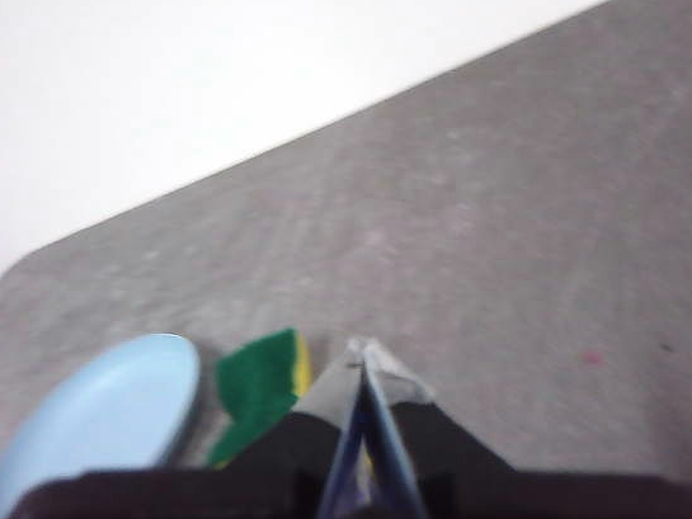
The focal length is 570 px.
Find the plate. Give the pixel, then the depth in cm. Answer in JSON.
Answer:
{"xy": [102, 428], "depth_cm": 48.5}

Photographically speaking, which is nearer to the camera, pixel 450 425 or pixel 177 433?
pixel 450 425

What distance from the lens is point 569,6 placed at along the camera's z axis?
26.81 inches

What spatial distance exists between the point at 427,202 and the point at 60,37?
0.60m

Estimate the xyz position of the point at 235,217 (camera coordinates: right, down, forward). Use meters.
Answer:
(-0.138, -0.052, 0.718)

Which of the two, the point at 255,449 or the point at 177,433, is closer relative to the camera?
the point at 255,449

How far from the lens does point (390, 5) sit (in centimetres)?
70.7

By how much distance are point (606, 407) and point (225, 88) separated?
0.68 meters

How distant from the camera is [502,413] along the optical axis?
314 millimetres

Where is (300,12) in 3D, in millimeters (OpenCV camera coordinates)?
(-58, -316, 727)

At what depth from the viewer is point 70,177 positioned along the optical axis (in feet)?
3.12

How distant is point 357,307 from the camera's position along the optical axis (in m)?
0.45

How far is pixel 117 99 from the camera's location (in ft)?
2.77

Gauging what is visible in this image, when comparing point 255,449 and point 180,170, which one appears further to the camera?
point 180,170

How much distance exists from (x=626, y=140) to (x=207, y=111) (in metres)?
0.59

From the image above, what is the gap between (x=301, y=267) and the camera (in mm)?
542

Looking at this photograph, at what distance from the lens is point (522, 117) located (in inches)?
21.78

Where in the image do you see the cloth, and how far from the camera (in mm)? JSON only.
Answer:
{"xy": [382, 369], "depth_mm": 115}

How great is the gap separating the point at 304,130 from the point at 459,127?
299mm
